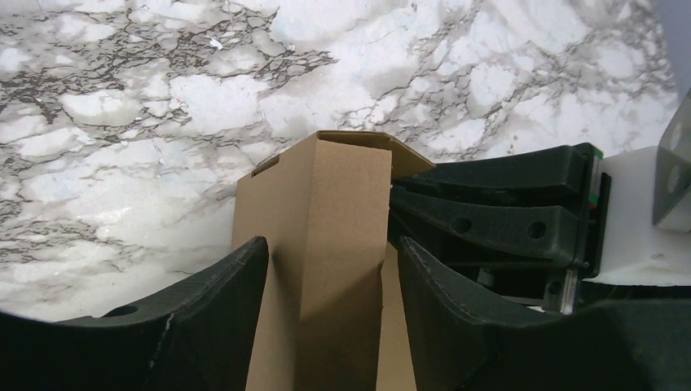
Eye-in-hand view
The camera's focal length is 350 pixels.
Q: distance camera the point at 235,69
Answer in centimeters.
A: 24.9
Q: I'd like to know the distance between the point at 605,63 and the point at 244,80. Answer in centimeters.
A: 46.4
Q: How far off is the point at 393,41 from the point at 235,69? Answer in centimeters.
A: 14.2
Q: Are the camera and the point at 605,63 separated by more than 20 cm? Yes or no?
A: yes
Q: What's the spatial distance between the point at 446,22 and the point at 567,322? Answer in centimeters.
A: 35.6
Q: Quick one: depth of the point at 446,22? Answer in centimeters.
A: 33.7
